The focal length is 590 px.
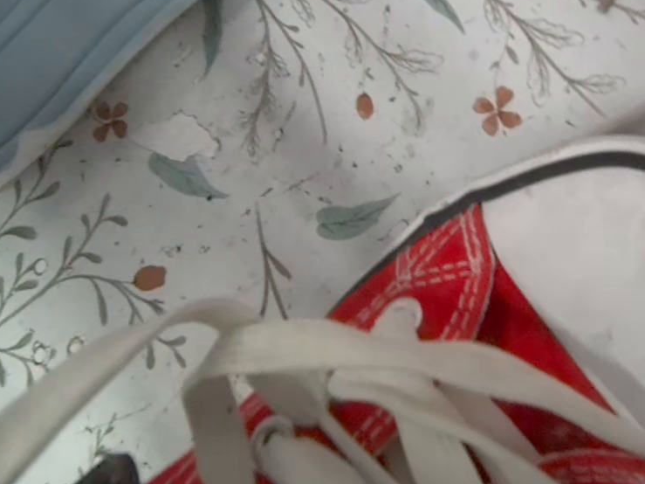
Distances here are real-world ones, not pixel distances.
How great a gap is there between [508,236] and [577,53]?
0.056m

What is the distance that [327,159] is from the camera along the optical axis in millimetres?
186

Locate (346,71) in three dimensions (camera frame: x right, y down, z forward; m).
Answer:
(0.009, -0.052, 0.187)

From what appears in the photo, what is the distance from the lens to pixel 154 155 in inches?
8.21

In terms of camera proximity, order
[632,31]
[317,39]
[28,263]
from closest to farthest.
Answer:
[632,31] < [317,39] < [28,263]

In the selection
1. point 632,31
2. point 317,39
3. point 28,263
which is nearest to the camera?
point 632,31

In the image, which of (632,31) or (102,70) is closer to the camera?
(632,31)

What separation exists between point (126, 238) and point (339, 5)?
0.100 metres

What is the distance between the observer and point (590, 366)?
0.495 feet

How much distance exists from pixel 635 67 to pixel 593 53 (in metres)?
0.013

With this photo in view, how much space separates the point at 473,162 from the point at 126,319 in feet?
0.387

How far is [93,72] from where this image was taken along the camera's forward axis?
21.0 cm

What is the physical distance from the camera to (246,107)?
199 mm

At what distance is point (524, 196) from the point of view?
0.162 metres

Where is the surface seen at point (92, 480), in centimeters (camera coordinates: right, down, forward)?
(-3.2, 3.1, 9.8)

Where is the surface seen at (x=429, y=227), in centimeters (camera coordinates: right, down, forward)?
(3.2, -0.4, 16.9)

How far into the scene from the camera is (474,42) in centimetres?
17.3

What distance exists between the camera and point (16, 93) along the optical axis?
21.8 centimetres

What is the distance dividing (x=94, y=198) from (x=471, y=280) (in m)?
0.132

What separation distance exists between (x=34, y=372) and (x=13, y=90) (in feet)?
0.288

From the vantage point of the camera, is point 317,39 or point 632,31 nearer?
point 632,31

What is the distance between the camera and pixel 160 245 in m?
0.203

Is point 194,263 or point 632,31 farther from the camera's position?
point 194,263
